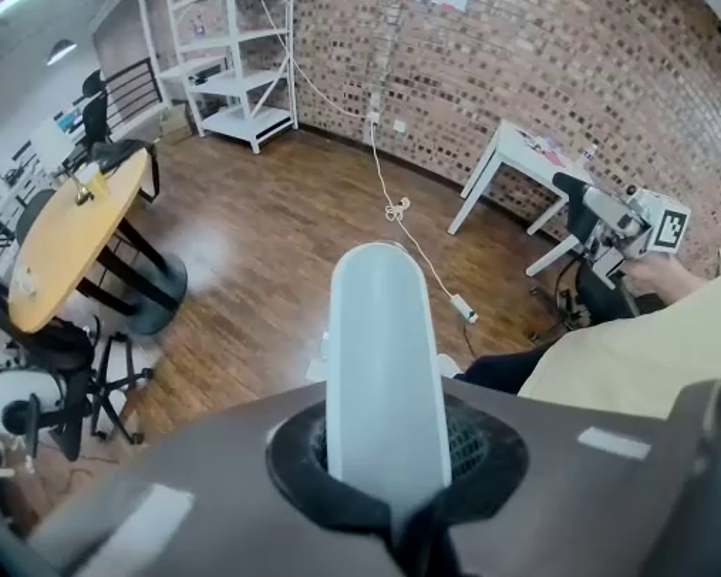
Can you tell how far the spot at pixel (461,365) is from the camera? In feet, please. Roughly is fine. I'd say 4 ft.
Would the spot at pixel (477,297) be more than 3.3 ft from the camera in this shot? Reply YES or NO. YES
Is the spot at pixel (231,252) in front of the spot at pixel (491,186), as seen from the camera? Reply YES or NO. YES
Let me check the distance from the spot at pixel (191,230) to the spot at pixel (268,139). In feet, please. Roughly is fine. Roughly 4 ft.
